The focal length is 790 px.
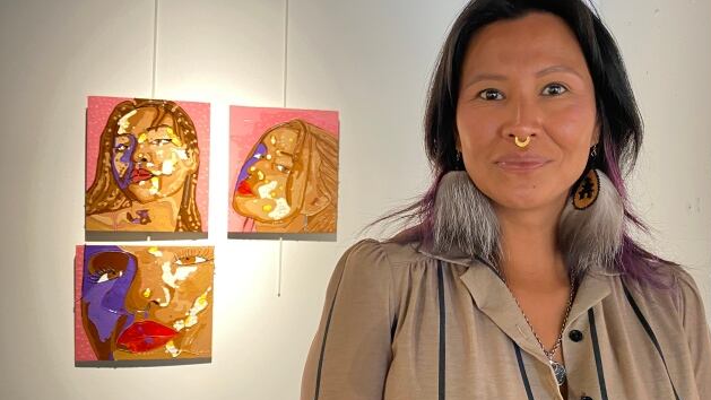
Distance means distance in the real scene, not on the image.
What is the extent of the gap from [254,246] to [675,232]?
1.35m

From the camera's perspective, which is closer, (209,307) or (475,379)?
(475,379)

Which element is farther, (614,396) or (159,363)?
(159,363)

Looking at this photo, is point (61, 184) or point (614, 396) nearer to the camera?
point (614, 396)

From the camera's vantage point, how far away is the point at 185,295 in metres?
2.59

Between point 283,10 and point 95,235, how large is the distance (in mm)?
974

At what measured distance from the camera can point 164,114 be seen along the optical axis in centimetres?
258

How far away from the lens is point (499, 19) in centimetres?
134

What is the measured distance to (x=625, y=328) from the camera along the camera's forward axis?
1.26 metres

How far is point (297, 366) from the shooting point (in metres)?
2.73

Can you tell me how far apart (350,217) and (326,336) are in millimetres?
1589

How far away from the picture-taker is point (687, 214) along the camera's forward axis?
2.28 m

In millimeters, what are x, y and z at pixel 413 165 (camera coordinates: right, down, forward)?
(210, -126, 2877)

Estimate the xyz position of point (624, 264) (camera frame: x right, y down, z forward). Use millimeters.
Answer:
(466, 113, 1350)

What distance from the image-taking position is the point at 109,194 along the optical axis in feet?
8.30

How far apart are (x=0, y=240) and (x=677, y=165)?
81.8 inches

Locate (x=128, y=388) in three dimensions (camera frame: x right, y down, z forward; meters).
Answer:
(-0.73, 0.61, 2.56)

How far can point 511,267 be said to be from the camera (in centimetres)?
133

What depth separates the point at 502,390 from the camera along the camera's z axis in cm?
114

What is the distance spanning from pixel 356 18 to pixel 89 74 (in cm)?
92

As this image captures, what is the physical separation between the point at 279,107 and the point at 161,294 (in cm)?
73
